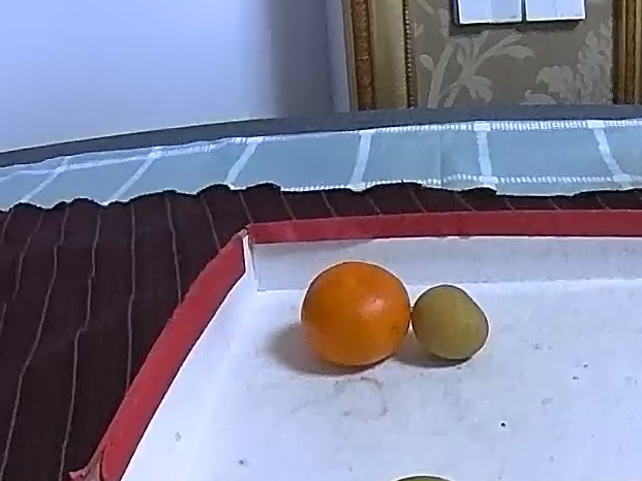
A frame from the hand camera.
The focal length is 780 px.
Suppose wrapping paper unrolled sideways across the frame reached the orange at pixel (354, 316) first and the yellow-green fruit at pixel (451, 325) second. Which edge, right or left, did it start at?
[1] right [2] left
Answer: 2
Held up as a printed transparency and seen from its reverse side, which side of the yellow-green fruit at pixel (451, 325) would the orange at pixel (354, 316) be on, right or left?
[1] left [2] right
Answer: 2
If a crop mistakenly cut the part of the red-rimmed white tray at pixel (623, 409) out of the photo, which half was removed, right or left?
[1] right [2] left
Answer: 1
